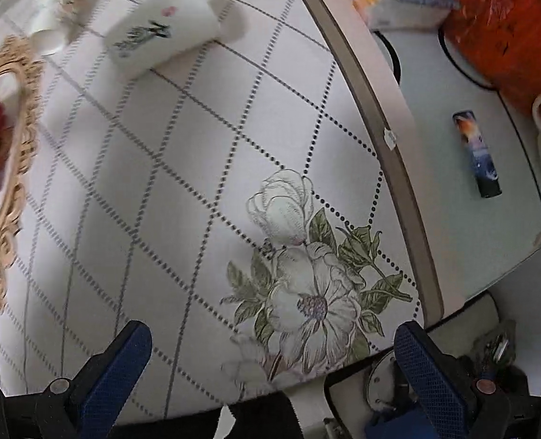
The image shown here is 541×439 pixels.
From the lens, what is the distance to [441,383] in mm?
65

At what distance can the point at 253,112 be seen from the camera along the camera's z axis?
0.746 ft

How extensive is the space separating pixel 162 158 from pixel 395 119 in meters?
0.198

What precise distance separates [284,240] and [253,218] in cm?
2.8

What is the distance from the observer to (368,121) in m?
0.226

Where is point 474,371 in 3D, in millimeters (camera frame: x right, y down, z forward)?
(456, 328, 467)

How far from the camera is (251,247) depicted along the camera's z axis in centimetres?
21.6

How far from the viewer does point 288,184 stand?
22.1cm

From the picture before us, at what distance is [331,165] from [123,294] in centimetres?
19.7

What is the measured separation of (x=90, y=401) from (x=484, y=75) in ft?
1.296

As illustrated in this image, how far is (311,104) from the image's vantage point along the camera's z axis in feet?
0.748

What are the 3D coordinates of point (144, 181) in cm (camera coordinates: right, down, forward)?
(-10.3, -3.2, 22.2)

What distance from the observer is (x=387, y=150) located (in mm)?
224

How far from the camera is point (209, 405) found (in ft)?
0.665

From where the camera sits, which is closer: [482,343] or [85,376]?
[85,376]

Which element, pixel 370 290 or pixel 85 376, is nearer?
pixel 85 376

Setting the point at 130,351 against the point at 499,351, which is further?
the point at 499,351

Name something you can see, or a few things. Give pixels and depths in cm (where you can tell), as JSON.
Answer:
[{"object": "printed flower", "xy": [308, 292], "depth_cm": 21.3}, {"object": "orange bag", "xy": [521, 8]}, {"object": "lighter", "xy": [476, 152], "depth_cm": 21.4}]
